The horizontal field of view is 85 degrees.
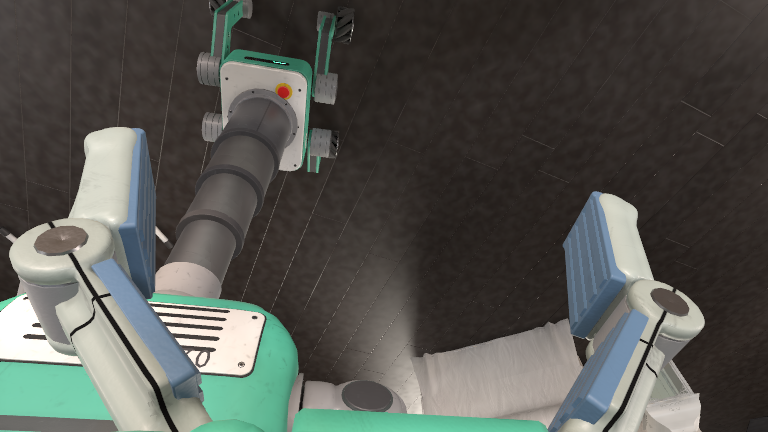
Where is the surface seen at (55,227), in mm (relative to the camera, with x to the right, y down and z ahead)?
(-60, 2, 77)

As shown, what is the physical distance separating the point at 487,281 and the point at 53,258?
2259 millimetres

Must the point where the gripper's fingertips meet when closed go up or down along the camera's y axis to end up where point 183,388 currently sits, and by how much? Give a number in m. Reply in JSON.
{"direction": "down", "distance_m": 0.032}

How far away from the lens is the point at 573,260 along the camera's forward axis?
12.7cm

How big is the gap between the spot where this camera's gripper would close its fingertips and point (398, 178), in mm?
1702

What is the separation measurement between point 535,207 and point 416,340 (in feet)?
3.561

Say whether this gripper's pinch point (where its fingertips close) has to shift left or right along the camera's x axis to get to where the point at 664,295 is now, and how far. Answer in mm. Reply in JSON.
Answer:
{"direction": "right", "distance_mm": 63}

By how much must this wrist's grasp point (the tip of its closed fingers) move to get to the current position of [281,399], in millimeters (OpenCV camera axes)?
(-115, 215, 350)

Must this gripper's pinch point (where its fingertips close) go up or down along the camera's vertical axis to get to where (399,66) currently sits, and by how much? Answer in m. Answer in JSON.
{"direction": "up", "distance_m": 0.538}

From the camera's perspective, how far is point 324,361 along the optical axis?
2597 mm

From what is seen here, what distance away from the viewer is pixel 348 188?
72.54 inches

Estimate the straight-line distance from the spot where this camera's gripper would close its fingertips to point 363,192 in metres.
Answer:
1.736

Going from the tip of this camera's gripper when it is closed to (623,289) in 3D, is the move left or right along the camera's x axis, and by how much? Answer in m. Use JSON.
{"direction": "right", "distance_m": 0.058}

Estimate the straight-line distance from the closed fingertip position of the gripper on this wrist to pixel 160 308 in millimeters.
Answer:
509

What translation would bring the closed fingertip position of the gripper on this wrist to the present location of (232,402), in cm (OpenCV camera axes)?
(-16.1, 20.7, 32.6)

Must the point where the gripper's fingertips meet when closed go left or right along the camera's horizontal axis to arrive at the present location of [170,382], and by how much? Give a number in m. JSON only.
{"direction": "left", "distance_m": 0.028}

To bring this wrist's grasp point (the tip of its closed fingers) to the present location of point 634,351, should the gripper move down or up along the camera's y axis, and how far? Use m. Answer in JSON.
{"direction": "down", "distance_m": 0.032}

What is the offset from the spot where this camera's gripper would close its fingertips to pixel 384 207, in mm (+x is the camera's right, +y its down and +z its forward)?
(4, -32, 1784)

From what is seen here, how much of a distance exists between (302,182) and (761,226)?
7.273 ft

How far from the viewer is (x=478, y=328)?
245.5cm
